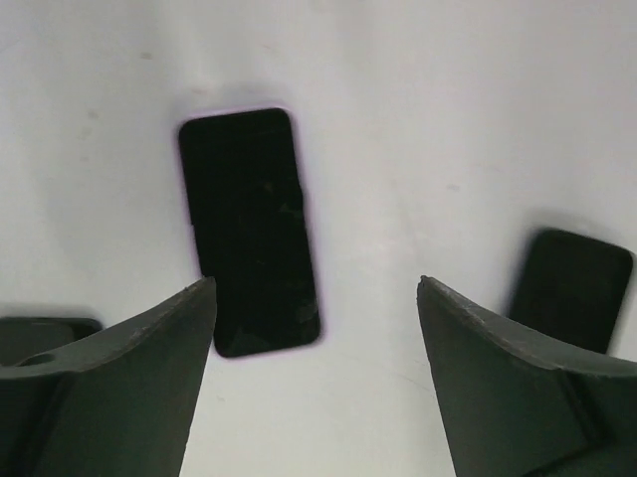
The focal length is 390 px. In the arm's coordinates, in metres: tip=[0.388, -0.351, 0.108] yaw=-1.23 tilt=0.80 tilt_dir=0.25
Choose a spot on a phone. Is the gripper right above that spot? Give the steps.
Phone: pixel (250, 232)
Spot straight below the gripper: (302, 253)
Offset right in the picture ≈ -0.031 m
Offset up in the picture ≈ 0.013 m
Picture right, in the arm's axes = (cos(yaw), sin(yaw)) = (cos(-1.23), sin(-1.23)) = (0.334, -0.942)
Picture up, in the arm's axes = (-sin(yaw), cos(yaw)) = (0.942, 0.334)
Move = offset right · picture right + offset up · picture up = -0.031 · (0.334, -0.942) + 0.013 · (0.942, 0.334) = (0.002, 0.034) m
Goal = tip + move = (0.388, -0.351) + (0.002, 0.034) = (0.390, -0.317) m
Distance to move = √(0.002² + 0.034²) = 0.034 m
Lined up (within 0.02 m)? 0.034 ≥ 0.02, so no
